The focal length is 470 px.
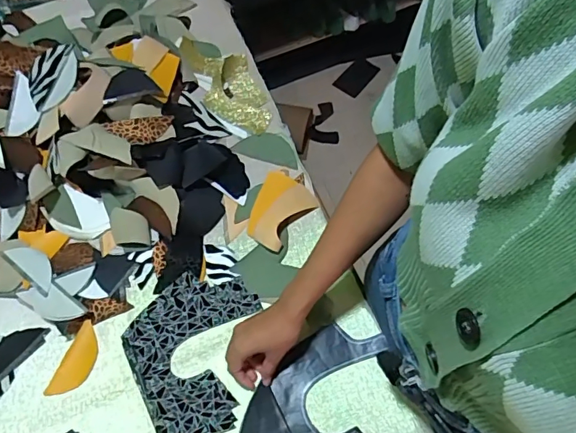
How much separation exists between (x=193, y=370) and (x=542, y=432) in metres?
0.469

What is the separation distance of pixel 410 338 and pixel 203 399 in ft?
1.093

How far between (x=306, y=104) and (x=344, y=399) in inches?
47.94

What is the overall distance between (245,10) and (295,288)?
0.842 metres

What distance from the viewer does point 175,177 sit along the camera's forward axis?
0.696 meters

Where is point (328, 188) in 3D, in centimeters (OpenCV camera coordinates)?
(13.6, -9.6, 158.1)

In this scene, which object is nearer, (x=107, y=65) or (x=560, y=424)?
(x=560, y=424)

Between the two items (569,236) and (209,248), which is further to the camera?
(209,248)

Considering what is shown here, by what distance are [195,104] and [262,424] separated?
51.8cm

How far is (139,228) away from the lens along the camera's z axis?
0.694 metres

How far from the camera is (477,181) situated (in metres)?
0.252

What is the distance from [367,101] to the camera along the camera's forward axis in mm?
1705

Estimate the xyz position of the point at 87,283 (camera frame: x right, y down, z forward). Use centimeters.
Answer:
(-28.8, 9.6, 66.9)

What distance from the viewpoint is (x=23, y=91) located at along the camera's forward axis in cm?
69.5

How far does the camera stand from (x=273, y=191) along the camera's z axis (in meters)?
0.731

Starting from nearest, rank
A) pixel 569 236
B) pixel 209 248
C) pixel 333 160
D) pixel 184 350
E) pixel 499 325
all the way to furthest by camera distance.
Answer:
pixel 569 236, pixel 499 325, pixel 184 350, pixel 209 248, pixel 333 160

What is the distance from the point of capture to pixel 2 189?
2.318ft

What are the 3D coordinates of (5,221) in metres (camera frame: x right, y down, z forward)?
(-0.428, 0.007, 0.702)

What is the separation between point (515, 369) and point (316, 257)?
29.1cm

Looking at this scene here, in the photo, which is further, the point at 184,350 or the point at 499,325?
the point at 184,350

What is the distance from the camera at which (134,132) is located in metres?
0.722

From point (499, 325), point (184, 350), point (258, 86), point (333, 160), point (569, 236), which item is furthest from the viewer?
point (333, 160)

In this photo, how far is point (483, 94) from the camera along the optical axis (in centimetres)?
26.1
